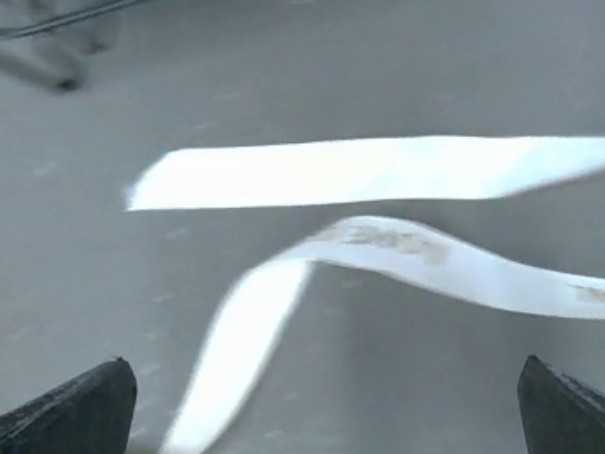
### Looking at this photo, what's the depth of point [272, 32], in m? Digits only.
0.292

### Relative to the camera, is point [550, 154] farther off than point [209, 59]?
no

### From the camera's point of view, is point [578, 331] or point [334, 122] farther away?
point [334, 122]

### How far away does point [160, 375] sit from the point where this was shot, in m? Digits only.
0.278

